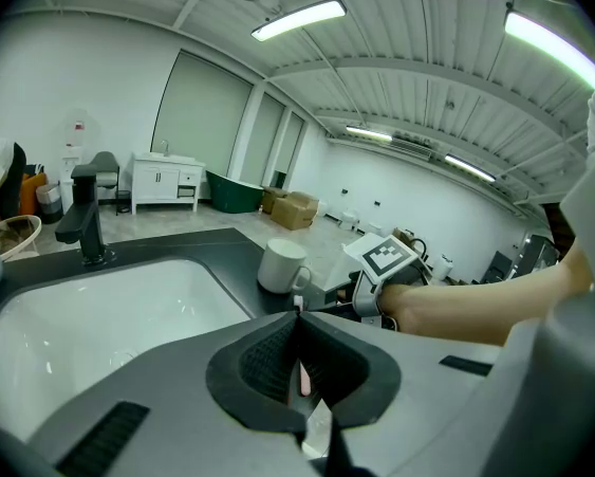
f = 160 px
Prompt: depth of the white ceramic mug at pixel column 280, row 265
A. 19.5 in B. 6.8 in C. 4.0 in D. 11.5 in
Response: D. 11.5 in

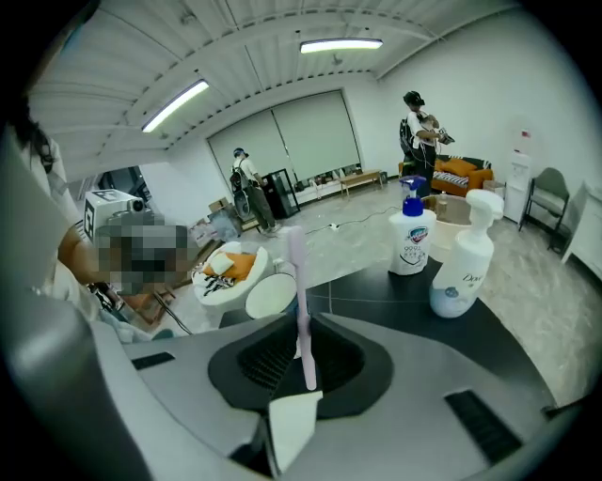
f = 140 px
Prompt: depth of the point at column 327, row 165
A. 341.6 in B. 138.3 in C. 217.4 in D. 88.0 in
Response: B. 138.3 in

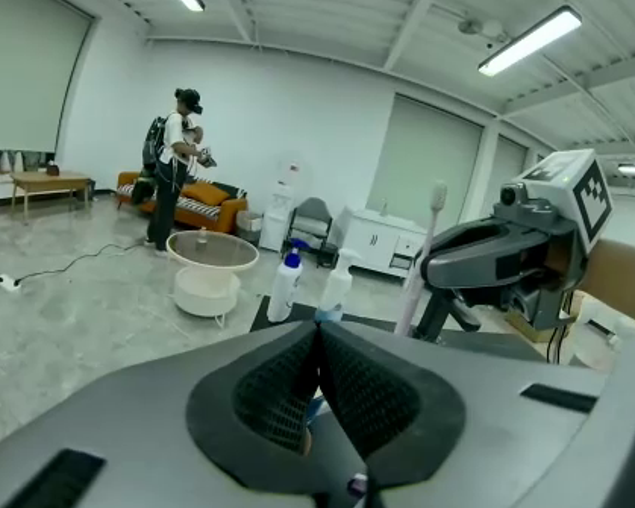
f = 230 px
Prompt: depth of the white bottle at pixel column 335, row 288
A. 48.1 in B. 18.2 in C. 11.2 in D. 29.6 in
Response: B. 18.2 in

